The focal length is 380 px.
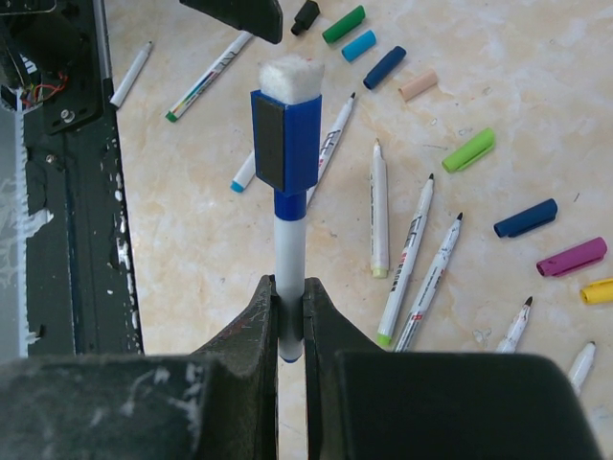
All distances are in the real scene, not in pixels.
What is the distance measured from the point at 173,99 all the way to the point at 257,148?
0.336 metres

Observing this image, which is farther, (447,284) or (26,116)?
(26,116)

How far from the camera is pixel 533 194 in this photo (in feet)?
0.883

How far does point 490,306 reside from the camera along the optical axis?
25.9 centimetres

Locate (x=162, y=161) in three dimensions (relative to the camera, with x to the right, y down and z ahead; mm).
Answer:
(-141, -70, 367)

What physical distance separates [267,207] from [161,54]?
8.90 inches

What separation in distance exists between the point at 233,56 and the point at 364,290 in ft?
0.860

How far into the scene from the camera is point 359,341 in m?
0.085

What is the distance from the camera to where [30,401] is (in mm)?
31

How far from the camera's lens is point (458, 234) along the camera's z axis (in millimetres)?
272

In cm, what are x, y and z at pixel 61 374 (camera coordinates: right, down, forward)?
(-2.2, 1.2, 3.3)

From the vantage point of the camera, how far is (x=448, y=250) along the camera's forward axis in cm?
26.8

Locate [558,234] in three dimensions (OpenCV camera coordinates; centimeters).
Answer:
(17.6, 0.1, 25.8)

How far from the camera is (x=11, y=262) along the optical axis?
0.380 metres

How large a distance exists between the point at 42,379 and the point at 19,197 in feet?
1.539

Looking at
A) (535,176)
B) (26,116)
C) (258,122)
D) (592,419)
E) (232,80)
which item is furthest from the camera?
(26,116)

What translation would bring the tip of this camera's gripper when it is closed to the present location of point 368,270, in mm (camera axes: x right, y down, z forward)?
(51, 9, 139)

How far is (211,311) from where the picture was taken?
0.315 m

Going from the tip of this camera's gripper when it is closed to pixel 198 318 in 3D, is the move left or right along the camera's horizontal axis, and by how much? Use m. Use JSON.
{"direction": "left", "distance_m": 0.087}

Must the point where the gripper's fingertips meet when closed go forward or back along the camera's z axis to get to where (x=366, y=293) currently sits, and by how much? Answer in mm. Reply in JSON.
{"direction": "forward", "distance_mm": 135}

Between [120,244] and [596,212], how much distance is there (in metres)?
0.391

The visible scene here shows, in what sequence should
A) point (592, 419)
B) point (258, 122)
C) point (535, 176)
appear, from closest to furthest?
point (258, 122)
point (592, 419)
point (535, 176)

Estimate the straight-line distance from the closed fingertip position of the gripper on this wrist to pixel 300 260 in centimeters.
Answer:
3.8

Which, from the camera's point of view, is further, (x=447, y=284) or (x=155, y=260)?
(x=155, y=260)

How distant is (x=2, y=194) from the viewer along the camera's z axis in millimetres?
408

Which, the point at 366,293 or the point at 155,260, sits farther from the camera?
the point at 155,260

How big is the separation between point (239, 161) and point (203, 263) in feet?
0.319
